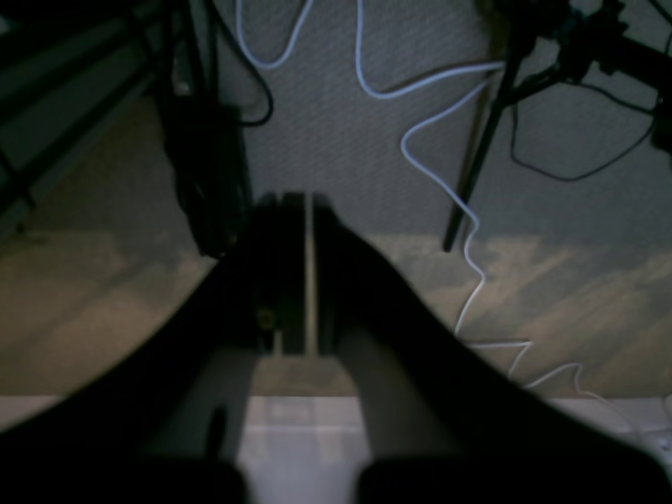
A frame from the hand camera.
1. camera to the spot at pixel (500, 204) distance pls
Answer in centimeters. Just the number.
78.3
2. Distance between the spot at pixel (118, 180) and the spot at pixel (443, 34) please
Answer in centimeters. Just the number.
58.0
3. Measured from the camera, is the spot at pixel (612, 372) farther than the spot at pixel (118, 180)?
Yes
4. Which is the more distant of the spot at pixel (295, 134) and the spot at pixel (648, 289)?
spot at pixel (648, 289)
